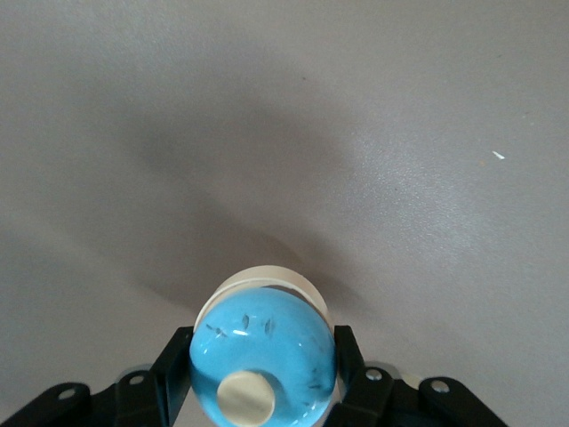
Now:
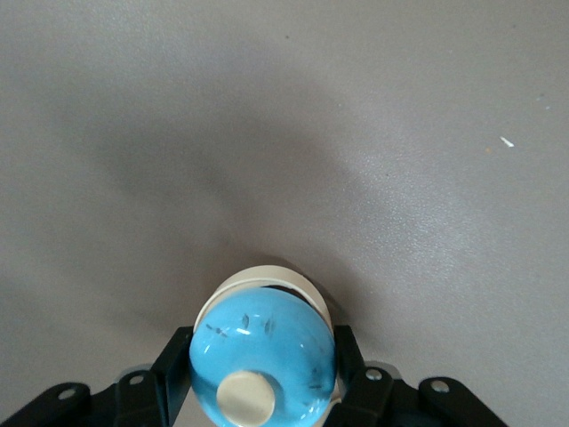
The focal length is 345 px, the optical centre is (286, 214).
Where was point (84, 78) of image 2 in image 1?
[138, 123]
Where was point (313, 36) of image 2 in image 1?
[326, 76]
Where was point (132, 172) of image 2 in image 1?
[181, 198]
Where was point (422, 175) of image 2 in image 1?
[426, 187]
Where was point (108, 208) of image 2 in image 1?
[164, 228]
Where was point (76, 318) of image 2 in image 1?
[143, 320]
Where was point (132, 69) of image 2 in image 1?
[177, 114]
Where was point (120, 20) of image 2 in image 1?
[165, 74]
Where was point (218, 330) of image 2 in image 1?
moved
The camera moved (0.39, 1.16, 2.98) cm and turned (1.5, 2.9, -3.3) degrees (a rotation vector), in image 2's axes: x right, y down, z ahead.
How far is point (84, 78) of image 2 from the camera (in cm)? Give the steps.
In image 1: (138, 123)
Lens distortion: small
With the camera's turn undone = (138, 123) rotated by (-1.5, -2.9, 3.3) degrees = (123, 122)
Disparity in y = 122 - 78 = 44 px
Pixels from centre = 122 - 214 = -92 px
Depth = (focal length * move down - pixels from centre * move ahead) / disparity = (345 * 1.16 - (-92) * 2.98) / 44 = (400.2 - (-274.16)) / 44 = 674.36 / 44 = 15.3 cm
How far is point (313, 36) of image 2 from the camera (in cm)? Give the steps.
In image 1: (326, 76)
Lens distortion: small
With the camera's turn undone = (326, 76) rotated by (-1.5, -2.9, 3.3) degrees = (316, 89)
Disparity in y = 89 - 36 = 53 px
Pixels from centre = 89 - 214 = -125 px
Depth = (focal length * move down - pixels from centre * move ahead) / disparity = (345 * 1.16 - (-125) * 2.98) / 53 = (400.2 - (-372.5)) / 53 = 772.7 / 53 = 14.6 cm
